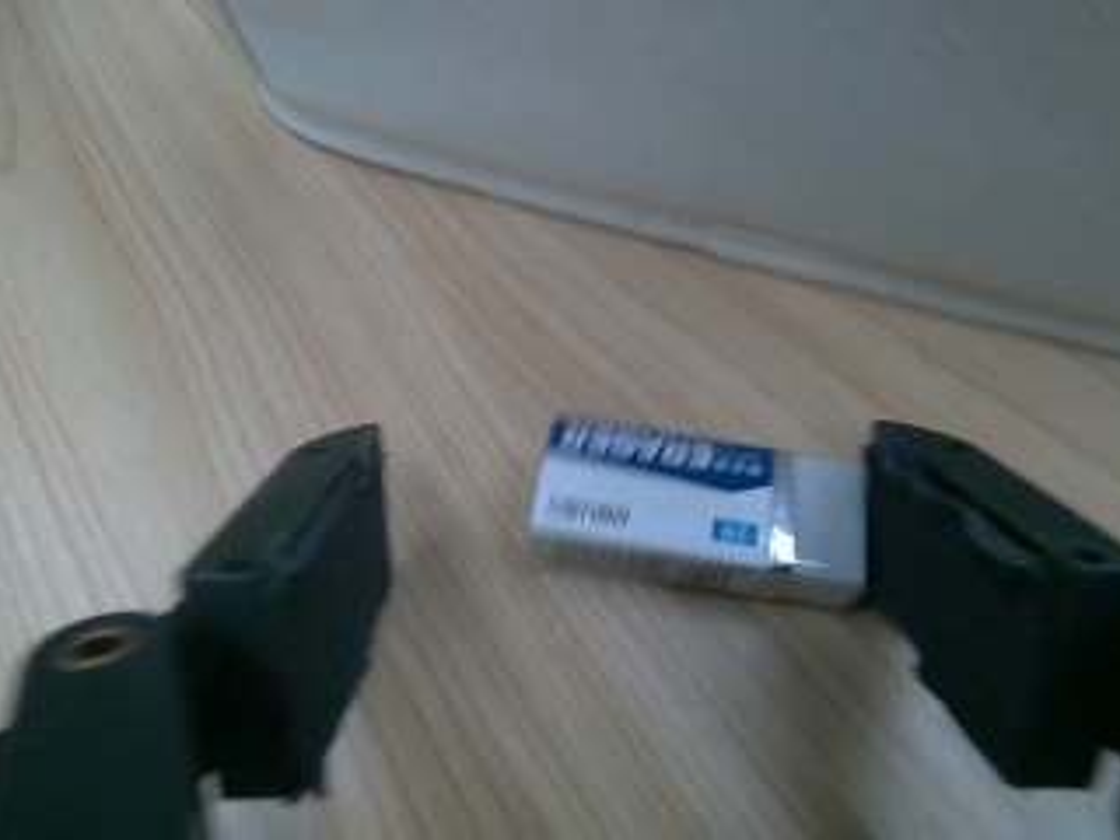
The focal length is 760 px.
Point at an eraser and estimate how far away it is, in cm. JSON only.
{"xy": [701, 509], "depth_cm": 9.7}
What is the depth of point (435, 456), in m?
0.113
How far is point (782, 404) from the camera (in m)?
0.118
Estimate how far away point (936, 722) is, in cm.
9.5
